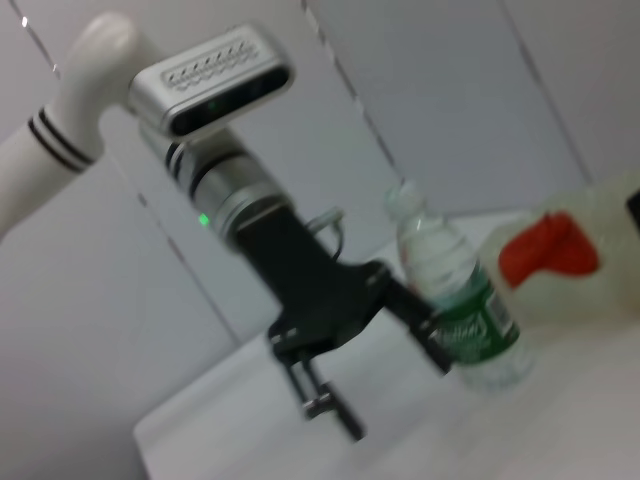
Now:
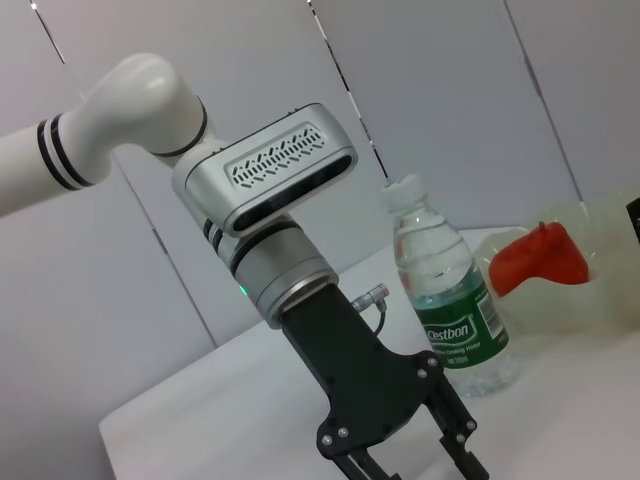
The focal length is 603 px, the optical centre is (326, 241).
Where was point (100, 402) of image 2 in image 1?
[131, 408]
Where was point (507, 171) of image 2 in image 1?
[513, 156]
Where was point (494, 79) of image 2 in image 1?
[494, 66]
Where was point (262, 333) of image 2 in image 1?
hidden
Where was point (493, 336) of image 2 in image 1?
[503, 332]
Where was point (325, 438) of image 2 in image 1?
moved
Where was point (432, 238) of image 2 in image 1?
[436, 241]
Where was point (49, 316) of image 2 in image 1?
[75, 329]
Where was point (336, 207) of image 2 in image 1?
[347, 200]
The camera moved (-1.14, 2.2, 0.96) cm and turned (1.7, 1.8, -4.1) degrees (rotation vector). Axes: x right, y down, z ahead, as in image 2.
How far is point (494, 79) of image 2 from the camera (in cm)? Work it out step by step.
In image 1: (494, 66)
Lens distortion: small
Without the rotation = (494, 66) rotated by (-1.7, -1.8, 4.1) degrees = (484, 98)
Parallax in y = 98 - 79 = 19 px
Pixels from centre = 98 - 241 = -143 px
Depth = (focal length * move down - pixels from centre * move ahead) / parallax = (603 * 2.2 - (-143) * 0.96) / 19 = (1326.6 - (-137.28)) / 19 = 1463.88 / 19 = 77.0 cm
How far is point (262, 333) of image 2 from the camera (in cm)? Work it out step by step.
In image 1: hidden, so can't triangulate
Depth ~ 94.3 cm
